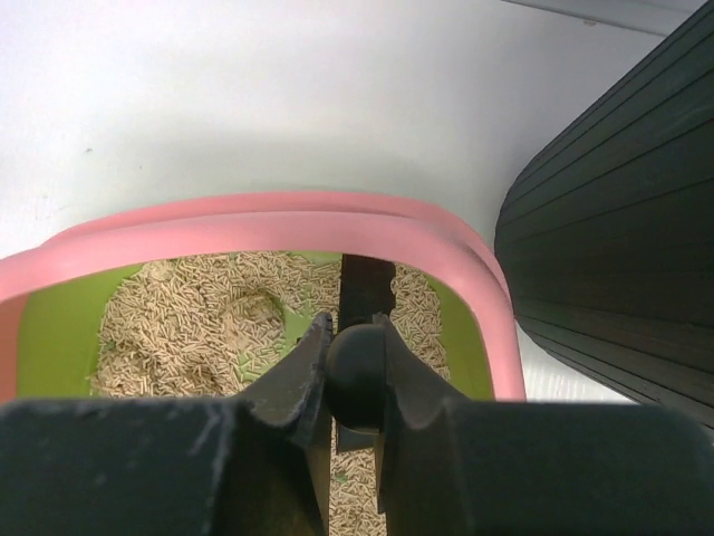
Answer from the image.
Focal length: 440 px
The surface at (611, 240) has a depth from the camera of 0.185 m.
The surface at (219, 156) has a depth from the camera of 0.313 m.
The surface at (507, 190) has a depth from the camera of 0.322 m.
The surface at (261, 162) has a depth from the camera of 0.314 m.
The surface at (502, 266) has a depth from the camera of 0.304 m.
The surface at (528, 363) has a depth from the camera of 0.318 m.
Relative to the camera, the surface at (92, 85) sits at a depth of 0.311 m.
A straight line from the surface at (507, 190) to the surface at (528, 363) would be 0.129 m long.
